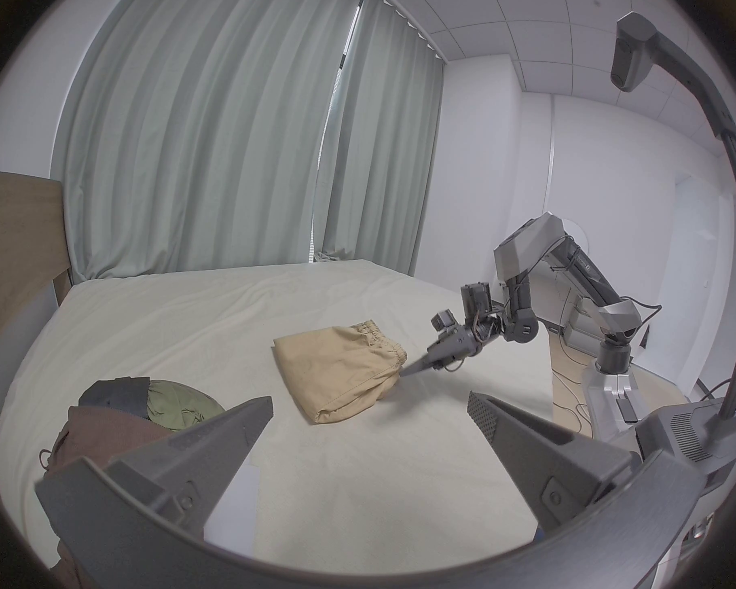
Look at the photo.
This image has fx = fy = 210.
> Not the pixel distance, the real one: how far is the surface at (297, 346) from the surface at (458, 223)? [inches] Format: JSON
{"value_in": 83.7}
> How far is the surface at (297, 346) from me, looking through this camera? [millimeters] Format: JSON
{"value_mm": 457}
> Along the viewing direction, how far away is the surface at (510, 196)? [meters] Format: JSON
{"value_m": 1.993}
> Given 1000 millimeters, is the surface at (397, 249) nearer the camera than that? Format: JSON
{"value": false}
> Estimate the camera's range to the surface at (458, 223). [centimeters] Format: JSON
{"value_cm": 204.8}
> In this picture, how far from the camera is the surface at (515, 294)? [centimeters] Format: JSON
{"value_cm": 33.9}
